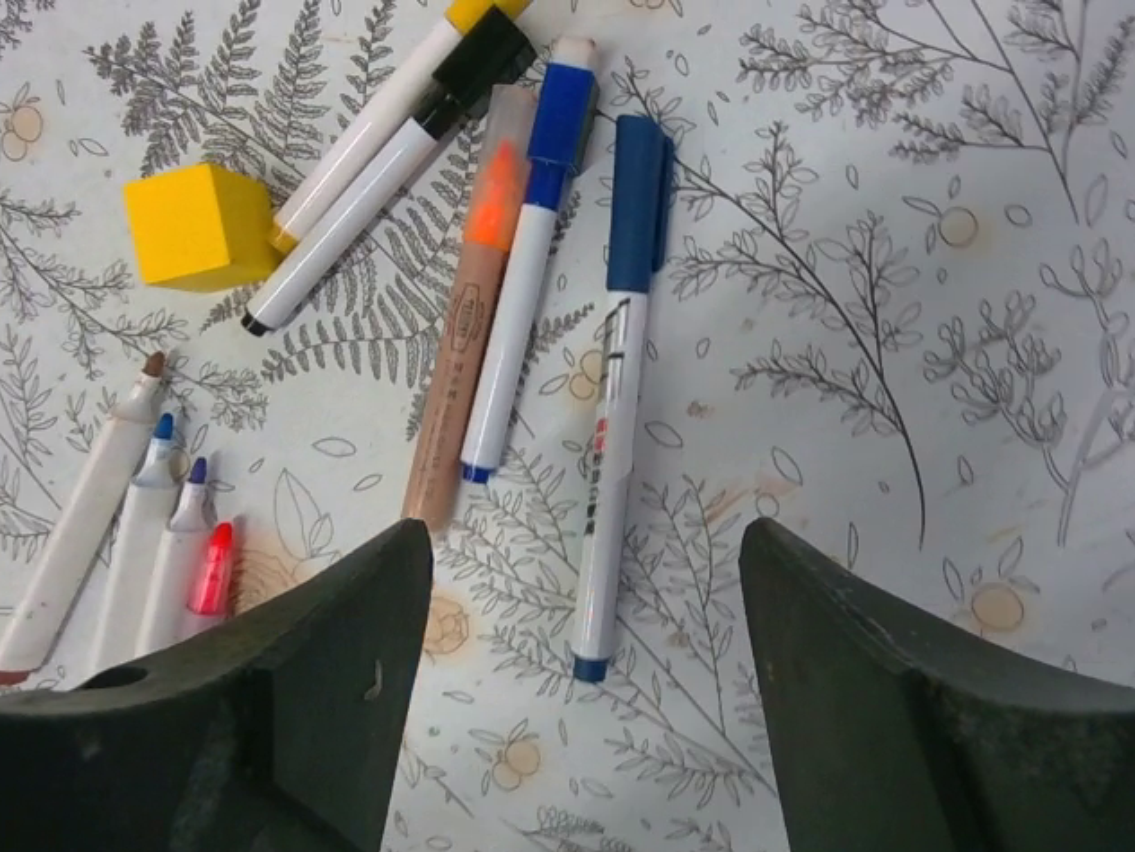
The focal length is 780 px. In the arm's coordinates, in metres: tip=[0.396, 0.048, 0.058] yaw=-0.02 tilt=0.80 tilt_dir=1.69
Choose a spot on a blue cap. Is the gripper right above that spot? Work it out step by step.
Blue cap: at (645, 151)
Spot straight below the gripper: (611, 499)
Gap right in the picture ≈ 0.008 m
Gap up in the picture ≈ 0.084 m
Picture right, in the arm's axes = (cos(yaw), sin(yaw)) = (cos(-0.02), sin(-0.02)) = (1.000, -0.020)
Picture up, in the arm's axes = (-sin(yaw), cos(yaw)) = (0.020, 1.000)
Move = gap right × picture right + gap up × picture up = 0.008 × (1.000, -0.020) + 0.084 × (0.020, 1.000) = (0.010, 0.084) m
Goal = tip + move = (0.396, 0.048) + (0.010, 0.084) = (0.406, 0.132) m
Length of the move = √(0.010² + 0.084²) = 0.085 m
Lined up (within 0.02 m)? 0.085 ≥ 0.02, so no
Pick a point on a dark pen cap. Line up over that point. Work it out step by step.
Dark pen cap: at (492, 54)
Spot straight below the gripper: (611, 499)
Gap right in the picture ≈ -0.028 m
Gap up in the picture ≈ 0.108 m
Picture right, in the arm's axes = (cos(yaw), sin(yaw)) = (cos(-0.02), sin(-0.02)) = (1.000, -0.020)
Picture up, in the arm's axes = (-sin(yaw), cos(yaw)) = (0.020, 1.000)
Move = gap right × picture right + gap up × picture up = -0.028 × (1.000, -0.020) + 0.108 × (0.020, 1.000) = (-0.026, 0.109) m
Goal = tip + move = (0.396, 0.048) + (-0.026, 0.109) = (0.370, 0.157) m
Length of the move = √((-0.026)² + 0.109²) = 0.112 m
Lined up to begin with (within 0.02 m)? 0.112 ≥ 0.02, so no
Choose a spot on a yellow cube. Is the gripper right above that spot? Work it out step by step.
Yellow cube: at (196, 207)
Spot straight below the gripper: (611, 499)
Gap right in the picture ≈ -0.099 m
Gap up in the picture ≈ 0.072 m
Picture right, in the arm's axes = (cos(yaw), sin(yaw)) = (cos(-0.02), sin(-0.02)) = (1.000, -0.020)
Picture up, in the arm's axes = (-sin(yaw), cos(yaw)) = (0.020, 1.000)
Move = gap right × picture right + gap up × picture up = -0.099 × (1.000, -0.020) + 0.072 × (0.020, 1.000) = (-0.098, 0.074) m
Goal = tip + move = (0.396, 0.048) + (-0.098, 0.074) = (0.298, 0.122) m
Length of the move = √((-0.098)² + 0.074²) = 0.123 m
Lined up (within 0.02 m)? 0.123 ≥ 0.02, so no
